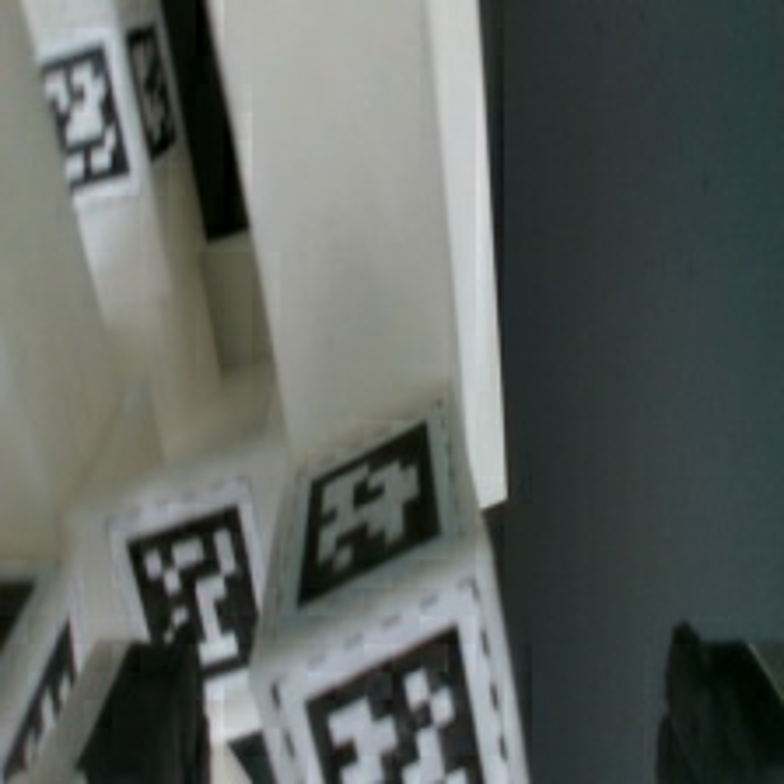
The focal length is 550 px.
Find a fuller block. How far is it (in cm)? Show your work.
Position in the image: (379, 656)
Opposite edges: (262, 629), (493, 592)
Span in pixels = √((493 − 262)² + (629 − 592)²) = 234 px
Actual span ≈ 2.8 cm
Depth = focal length × actual span ÷ span in pixels = 550 × 2.8 ÷ 234 = 6.6 cm
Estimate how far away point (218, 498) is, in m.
0.092
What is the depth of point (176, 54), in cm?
17.0
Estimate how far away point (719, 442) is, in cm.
21.8
